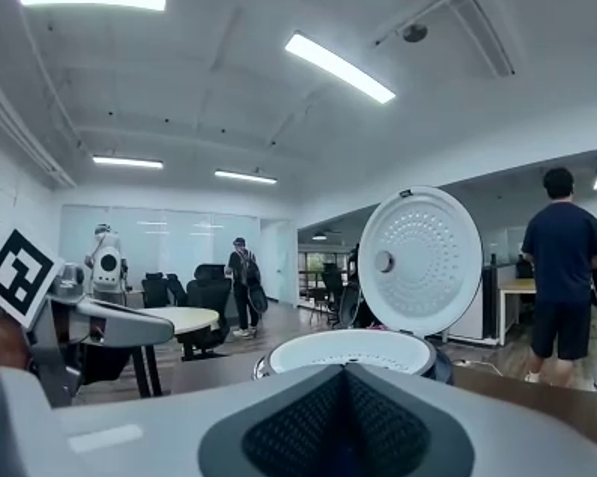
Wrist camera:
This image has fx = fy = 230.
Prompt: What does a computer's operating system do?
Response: It manages the computer's hardware and lets other programs run on it.

Prompt: What distance is the spot at column 348, row 354 from the camera at in feet?
Response: The depth is 1.2 feet.

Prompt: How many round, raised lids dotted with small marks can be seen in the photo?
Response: One

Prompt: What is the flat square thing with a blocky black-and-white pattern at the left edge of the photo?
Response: A fiducial marker

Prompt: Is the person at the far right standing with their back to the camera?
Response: Yes

